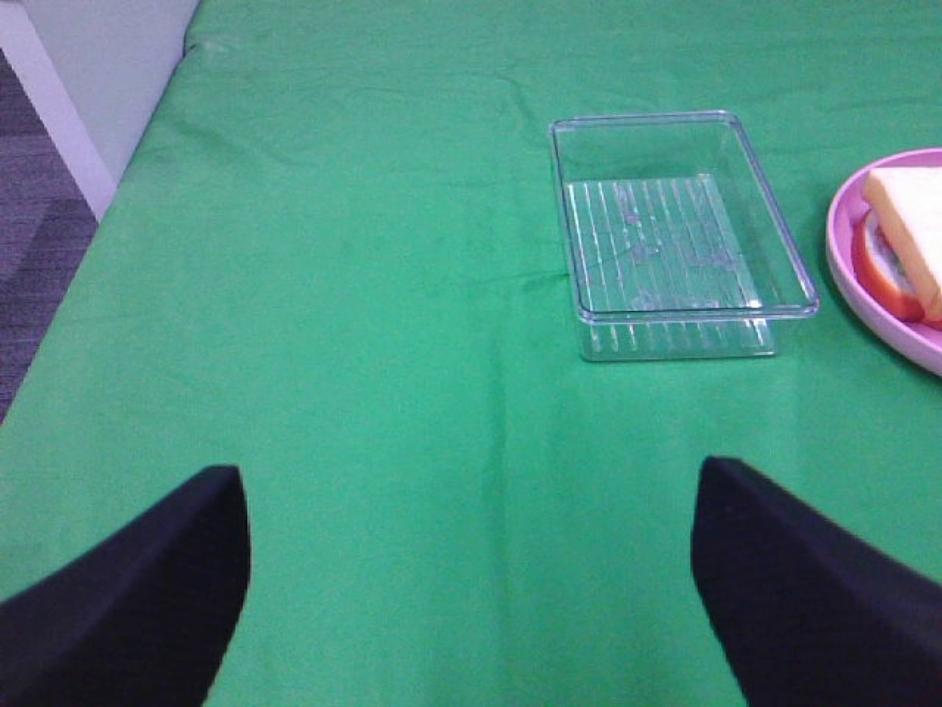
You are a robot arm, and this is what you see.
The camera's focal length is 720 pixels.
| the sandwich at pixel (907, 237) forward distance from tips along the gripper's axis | 32 cm |
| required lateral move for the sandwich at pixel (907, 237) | Right |
